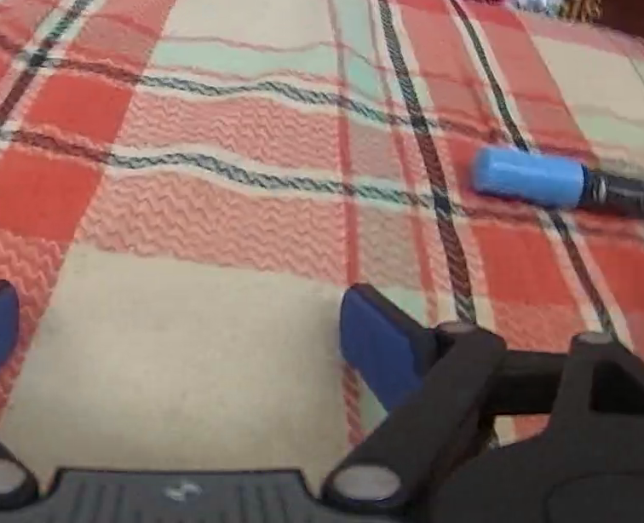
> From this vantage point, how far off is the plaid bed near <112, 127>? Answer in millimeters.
197 mm
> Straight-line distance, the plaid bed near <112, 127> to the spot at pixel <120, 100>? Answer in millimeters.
16 mm
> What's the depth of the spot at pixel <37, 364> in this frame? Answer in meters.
0.132 m
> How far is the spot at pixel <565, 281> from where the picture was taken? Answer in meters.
0.196 m
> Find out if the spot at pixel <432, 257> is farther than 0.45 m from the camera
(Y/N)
N
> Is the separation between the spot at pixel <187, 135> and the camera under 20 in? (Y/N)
Y
